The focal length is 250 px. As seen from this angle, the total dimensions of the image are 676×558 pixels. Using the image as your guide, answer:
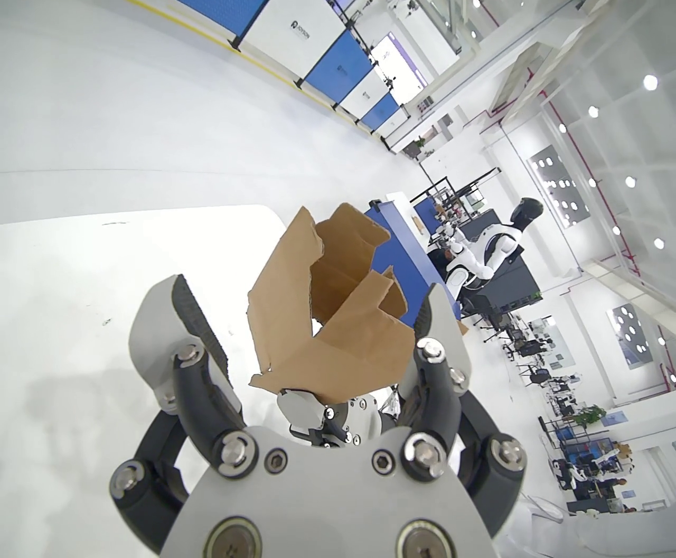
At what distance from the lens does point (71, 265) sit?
0.280 m

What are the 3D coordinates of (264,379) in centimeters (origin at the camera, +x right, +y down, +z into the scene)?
(-6.3, 9.1, 24.4)

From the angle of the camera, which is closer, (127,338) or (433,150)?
(127,338)

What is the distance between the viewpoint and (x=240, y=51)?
2.831 meters

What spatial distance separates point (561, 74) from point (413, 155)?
3.585 m

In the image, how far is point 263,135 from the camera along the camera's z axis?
2329 millimetres

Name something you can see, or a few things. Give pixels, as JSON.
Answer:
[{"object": "carton", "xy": [339, 322]}]

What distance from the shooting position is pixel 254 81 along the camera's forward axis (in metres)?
2.759

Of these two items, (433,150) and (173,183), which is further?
(433,150)

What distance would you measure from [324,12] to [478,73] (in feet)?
11.453

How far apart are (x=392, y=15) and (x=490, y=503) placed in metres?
7.027

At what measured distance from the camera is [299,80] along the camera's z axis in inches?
151.55

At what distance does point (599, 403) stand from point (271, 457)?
8833 mm

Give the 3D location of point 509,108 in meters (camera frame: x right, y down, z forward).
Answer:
(4.784, -4.714, 6.322)

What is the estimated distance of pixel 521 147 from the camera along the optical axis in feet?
20.529

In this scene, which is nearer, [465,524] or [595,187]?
[465,524]

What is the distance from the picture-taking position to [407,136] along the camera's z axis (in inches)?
237.50

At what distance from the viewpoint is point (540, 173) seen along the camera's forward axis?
241.26 inches
